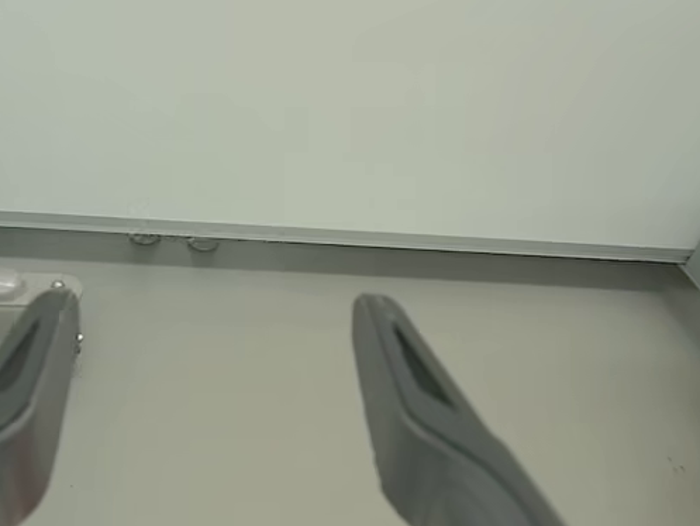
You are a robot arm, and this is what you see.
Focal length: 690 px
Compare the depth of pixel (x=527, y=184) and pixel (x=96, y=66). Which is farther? Pixel (x=527, y=184)
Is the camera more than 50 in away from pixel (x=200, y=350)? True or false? False
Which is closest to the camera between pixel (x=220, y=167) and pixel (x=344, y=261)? Pixel (x=220, y=167)
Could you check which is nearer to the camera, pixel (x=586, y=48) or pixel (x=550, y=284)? Pixel (x=586, y=48)
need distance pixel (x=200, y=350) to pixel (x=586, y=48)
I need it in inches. 18.6 in
